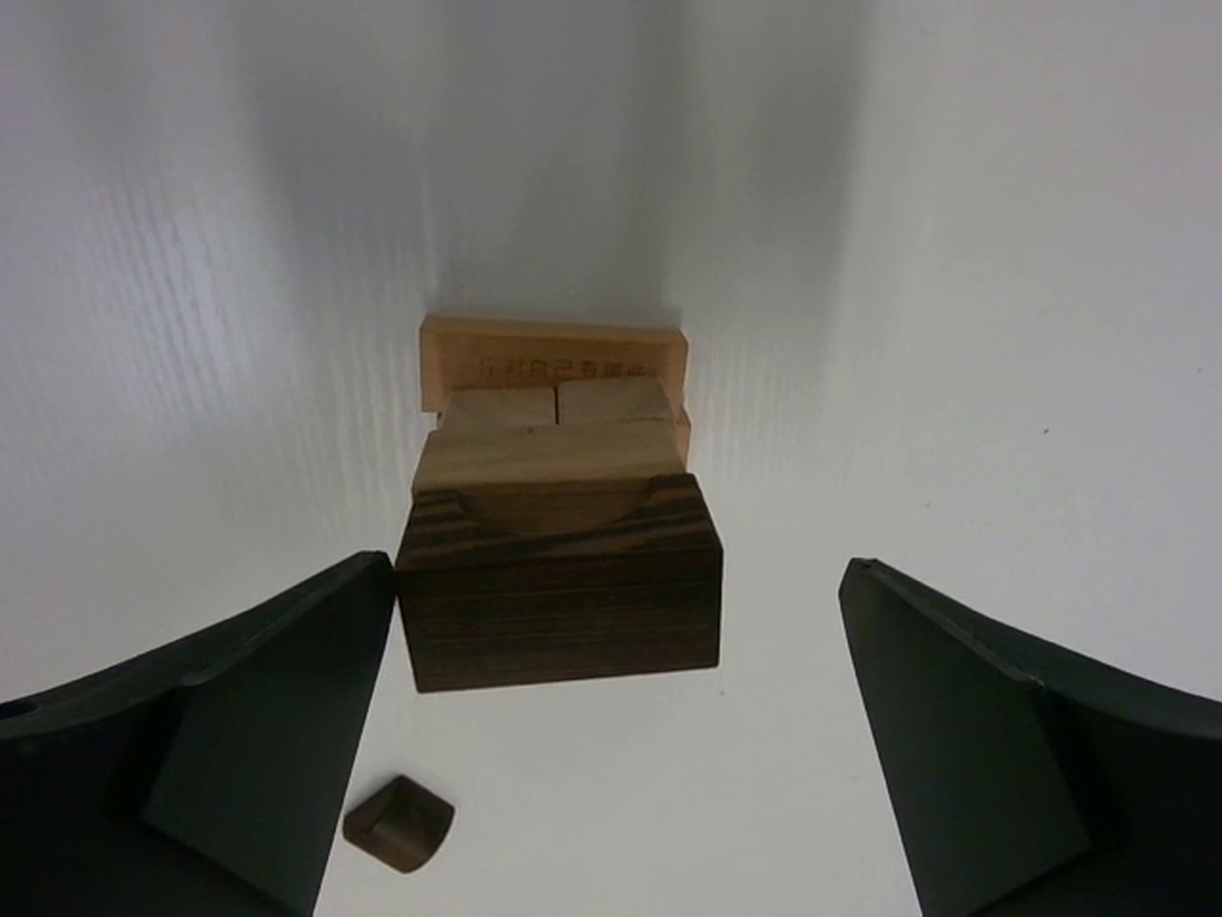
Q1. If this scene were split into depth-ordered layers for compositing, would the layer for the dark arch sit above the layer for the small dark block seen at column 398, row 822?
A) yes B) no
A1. A) yes

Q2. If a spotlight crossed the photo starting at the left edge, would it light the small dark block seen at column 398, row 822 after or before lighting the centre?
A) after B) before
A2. B) before

